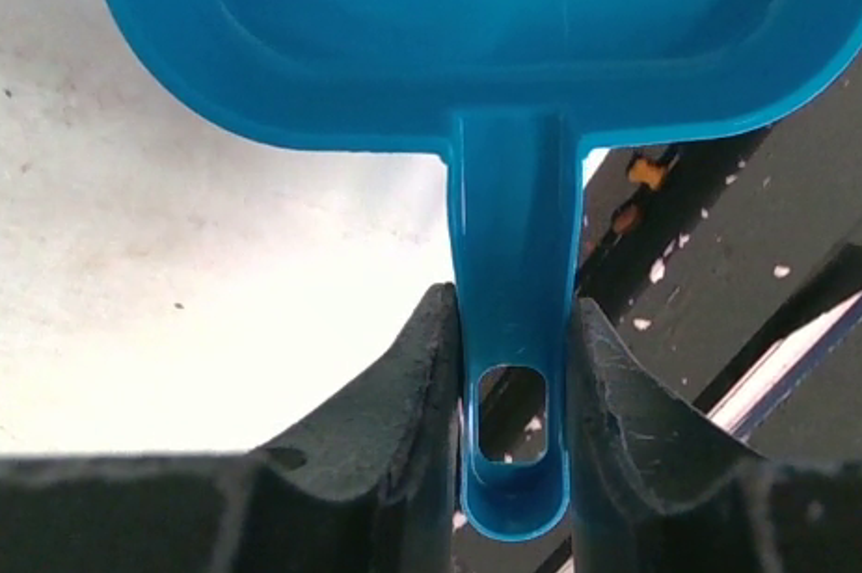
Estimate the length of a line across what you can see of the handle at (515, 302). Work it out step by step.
Real size ~ 7.1 cm
Opposite edges: (515, 114), (515, 538)
Size in pixels = 538 - 114 = 424 px
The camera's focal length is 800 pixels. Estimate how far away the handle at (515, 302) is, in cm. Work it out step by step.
Distance = focal length * real size / size in pixels = 800 * 7.1 / 424 = 13.4 cm
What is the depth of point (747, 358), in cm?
22.9
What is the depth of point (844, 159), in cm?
19.1
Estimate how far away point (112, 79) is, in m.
0.159
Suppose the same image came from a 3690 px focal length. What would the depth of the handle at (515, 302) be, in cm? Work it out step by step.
Distance = focal length * real size / size in pixels = 3690 * 7.1 / 424 = 61.8 cm
